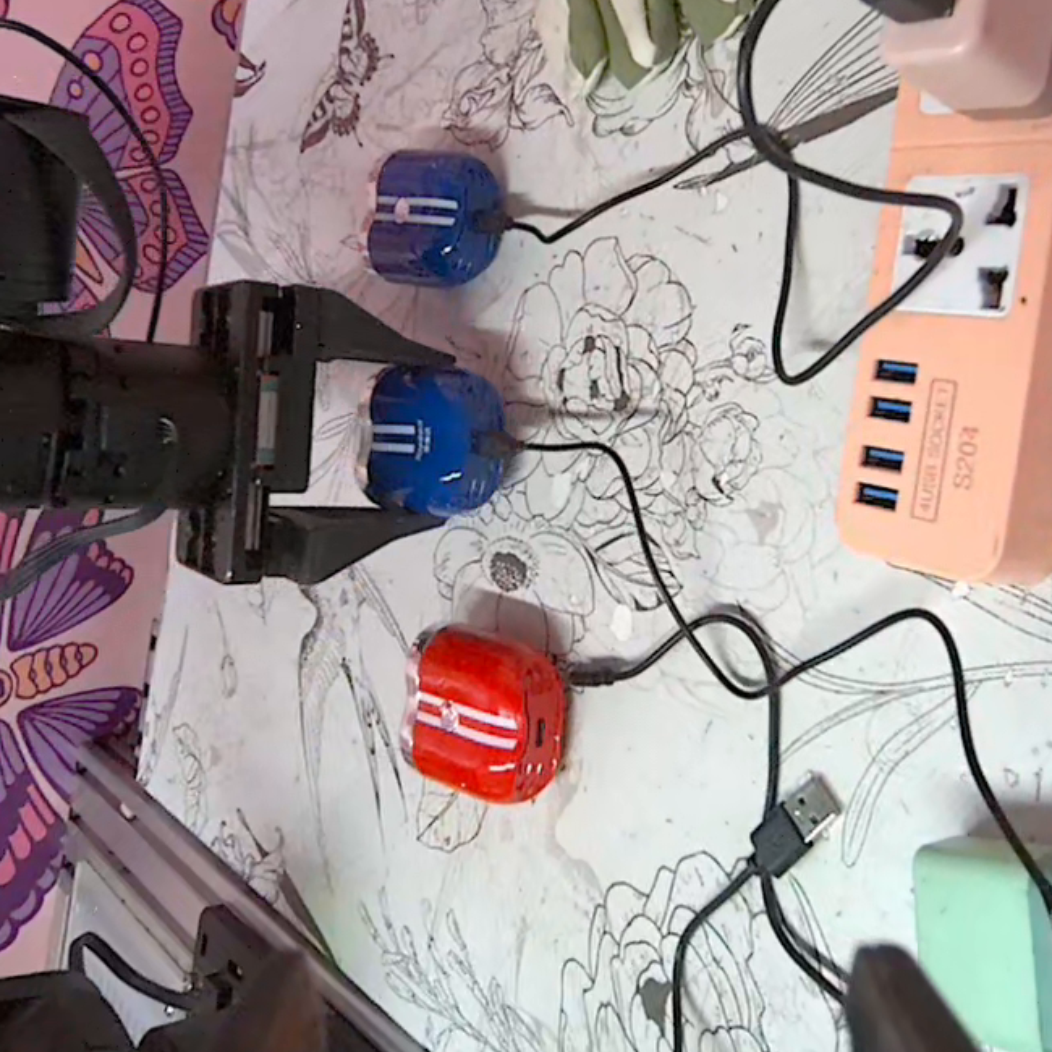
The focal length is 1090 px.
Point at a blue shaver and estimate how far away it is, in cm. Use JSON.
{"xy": [434, 437], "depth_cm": 43.0}
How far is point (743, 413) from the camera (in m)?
0.363
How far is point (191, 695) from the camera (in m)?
0.641
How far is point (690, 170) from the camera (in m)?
0.395
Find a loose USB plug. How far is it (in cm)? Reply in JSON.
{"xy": [811, 806], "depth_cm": 32.5}
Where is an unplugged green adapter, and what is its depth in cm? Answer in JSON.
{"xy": [1005, 955], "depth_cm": 25.4}
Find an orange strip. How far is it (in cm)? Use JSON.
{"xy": [986, 314], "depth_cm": 27.3}
